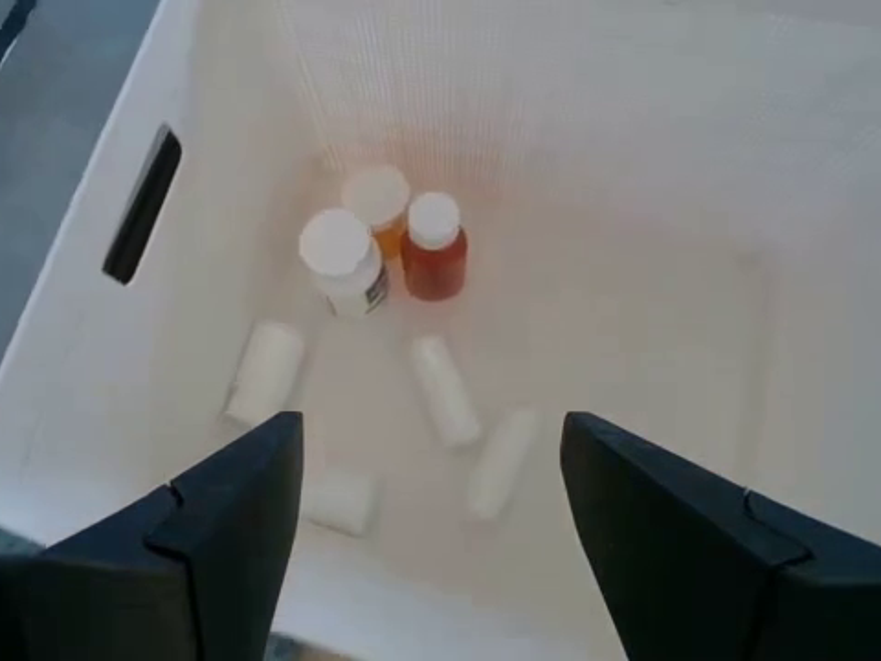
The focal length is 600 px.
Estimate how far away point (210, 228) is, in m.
0.336
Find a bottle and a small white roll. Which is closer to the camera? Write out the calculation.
Bottle: at (434, 248), depth ≈ 35.0 cm
Small white roll: at (514, 432), depth ≈ 40.0 cm
Depths: 35.0 < 40.0
Closer to the camera: bottle
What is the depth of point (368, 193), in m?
0.391
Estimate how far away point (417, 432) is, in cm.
40.8
